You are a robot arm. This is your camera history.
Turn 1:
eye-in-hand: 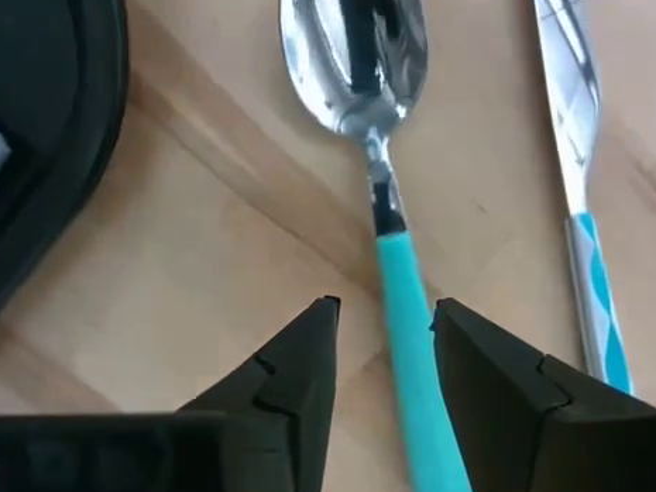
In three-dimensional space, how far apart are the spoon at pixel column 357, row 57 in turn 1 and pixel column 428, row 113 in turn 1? around 2.7 cm
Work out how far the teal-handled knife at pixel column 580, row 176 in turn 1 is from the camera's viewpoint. around 13.2 cm
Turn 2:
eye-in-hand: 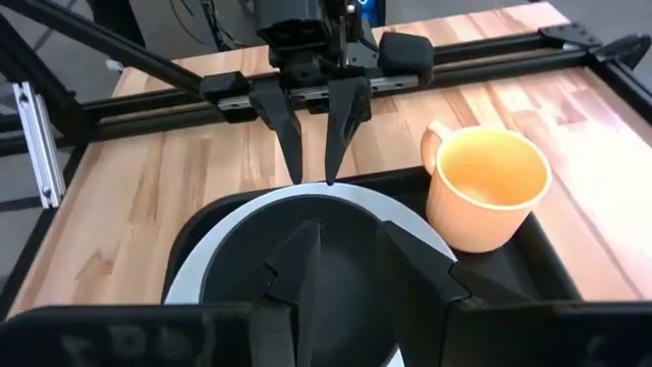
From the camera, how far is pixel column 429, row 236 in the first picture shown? around 14.1 cm
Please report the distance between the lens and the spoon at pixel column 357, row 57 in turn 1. around 12.2 cm
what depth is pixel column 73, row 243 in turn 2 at around 37.3 cm
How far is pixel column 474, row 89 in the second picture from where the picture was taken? around 46.6 cm
